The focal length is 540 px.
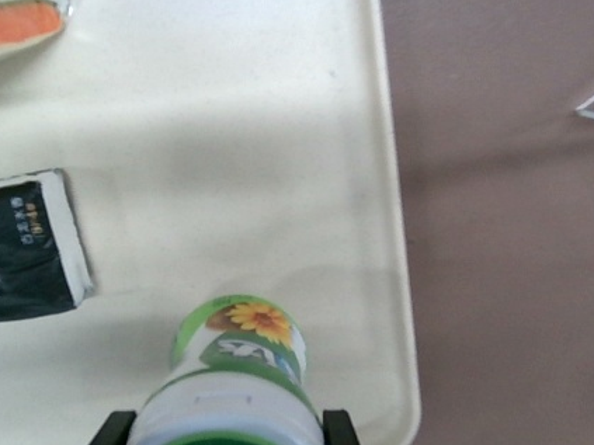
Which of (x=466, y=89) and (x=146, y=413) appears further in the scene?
(x=466, y=89)

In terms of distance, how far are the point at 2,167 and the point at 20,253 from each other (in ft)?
0.14

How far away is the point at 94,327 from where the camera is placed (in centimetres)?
23.9

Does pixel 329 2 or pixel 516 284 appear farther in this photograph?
pixel 516 284

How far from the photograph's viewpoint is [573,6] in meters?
0.21

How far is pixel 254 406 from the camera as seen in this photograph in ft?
0.41

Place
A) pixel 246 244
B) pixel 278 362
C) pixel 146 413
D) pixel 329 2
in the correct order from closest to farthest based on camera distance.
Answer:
pixel 146 413, pixel 278 362, pixel 329 2, pixel 246 244

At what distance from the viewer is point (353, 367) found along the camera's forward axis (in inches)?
9.75

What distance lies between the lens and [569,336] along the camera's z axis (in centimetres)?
24.9

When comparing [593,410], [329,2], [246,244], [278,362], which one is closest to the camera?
[278,362]

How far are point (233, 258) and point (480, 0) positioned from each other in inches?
5.47

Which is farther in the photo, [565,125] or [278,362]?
[565,125]

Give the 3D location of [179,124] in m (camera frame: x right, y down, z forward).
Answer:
(-0.047, -0.039, 0.214)

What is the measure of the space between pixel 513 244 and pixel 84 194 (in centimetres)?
18.2

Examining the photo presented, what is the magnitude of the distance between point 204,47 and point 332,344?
0.14 meters

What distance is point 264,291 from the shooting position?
236 millimetres

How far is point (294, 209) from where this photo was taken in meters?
0.23

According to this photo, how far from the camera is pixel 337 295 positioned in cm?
23.7

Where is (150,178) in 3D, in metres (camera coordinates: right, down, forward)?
(-0.060, -0.018, 0.220)

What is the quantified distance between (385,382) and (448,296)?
4.9 cm

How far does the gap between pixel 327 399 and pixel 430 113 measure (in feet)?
0.45

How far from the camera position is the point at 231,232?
0.23 m

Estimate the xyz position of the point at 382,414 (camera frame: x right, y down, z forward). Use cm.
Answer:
(4.0, 9.1, 25.4)
